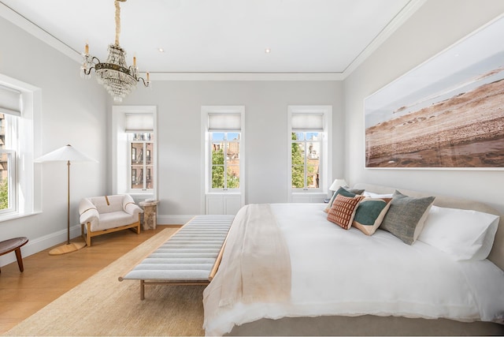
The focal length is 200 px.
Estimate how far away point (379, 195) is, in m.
2.298
